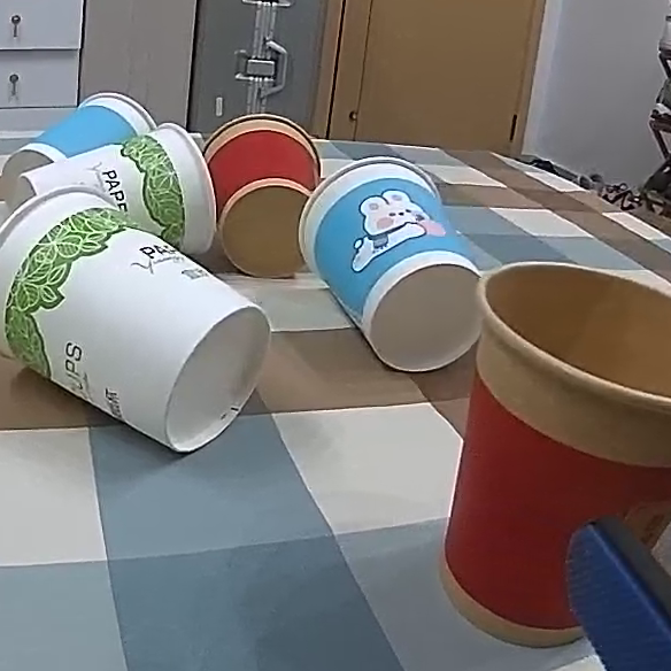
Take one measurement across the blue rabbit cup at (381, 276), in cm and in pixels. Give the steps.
Physical size ~ 6.1 cm
Edge pixels: (341, 307), (452, 223)
Apparent size = sqrt((452 - 341)**2 + (307 - 223)**2) = 139 px
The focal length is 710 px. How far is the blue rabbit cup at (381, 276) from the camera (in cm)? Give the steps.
Distance = focal length * physical size / apparent size = 710 * 6.1 / 139 = 31.2 cm
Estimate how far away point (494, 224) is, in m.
0.519
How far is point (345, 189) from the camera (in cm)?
33.3
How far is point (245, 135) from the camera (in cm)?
41.0
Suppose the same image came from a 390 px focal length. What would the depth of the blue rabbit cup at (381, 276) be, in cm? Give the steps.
Distance = focal length * physical size / apparent size = 390 * 6.1 / 139 = 17.1 cm
